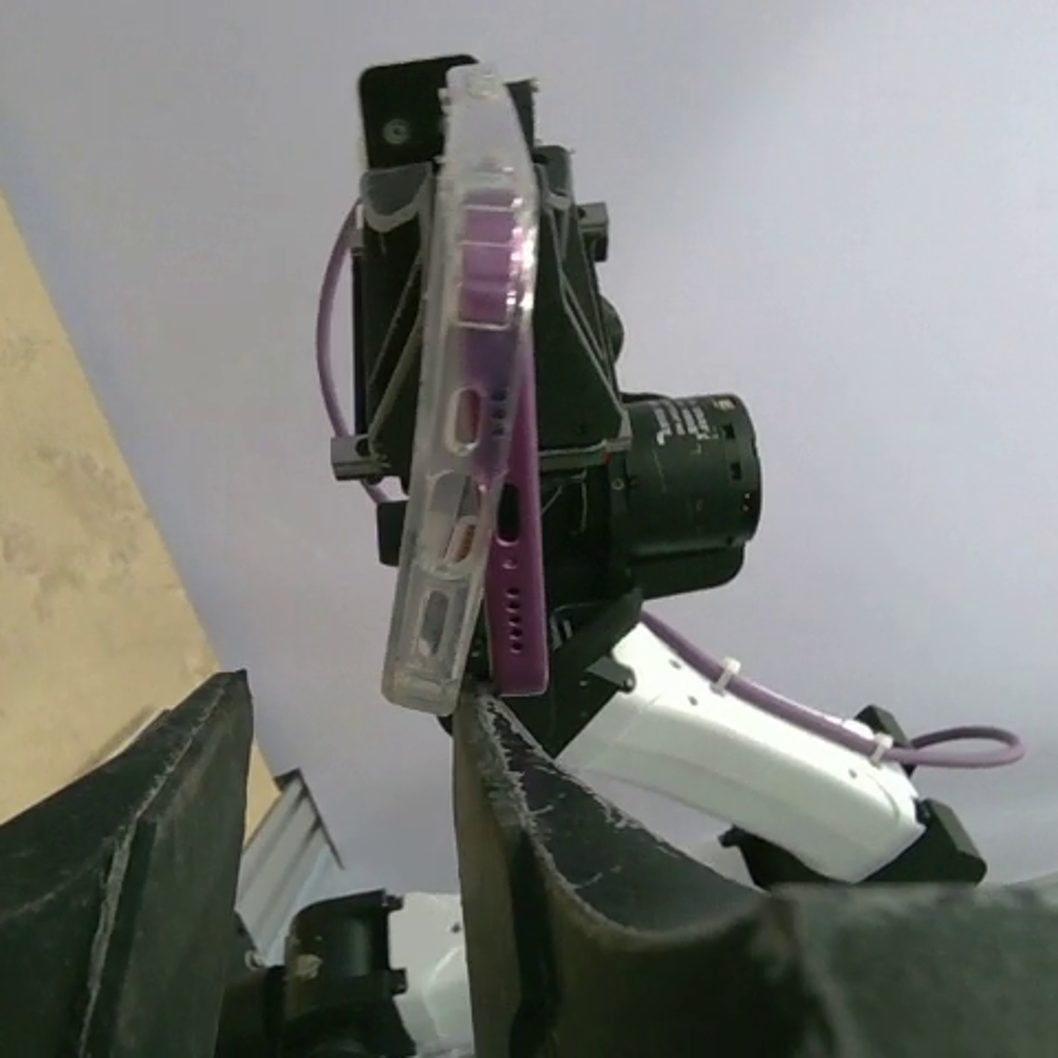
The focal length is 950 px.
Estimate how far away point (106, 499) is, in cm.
73.9
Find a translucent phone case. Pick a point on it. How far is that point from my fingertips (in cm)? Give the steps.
Where the fingertips would meet: at (346, 693), depth ≈ 14.8 cm
Translucent phone case: at (483, 230), depth ≈ 11.2 cm
Forward = object depth − fingertip depth = 11.2 − 14.8 = -3.6 cm
Right of the fingertips ≈ 1.8 cm
Down from the fingertips ≈ -6.1 cm
Straight-line distance = √(forward² + right² + down²) = √((-3.6)² + 1.8² + (-6.1)²) = 7.3 cm
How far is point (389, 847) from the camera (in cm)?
84.1
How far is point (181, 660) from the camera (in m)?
0.750
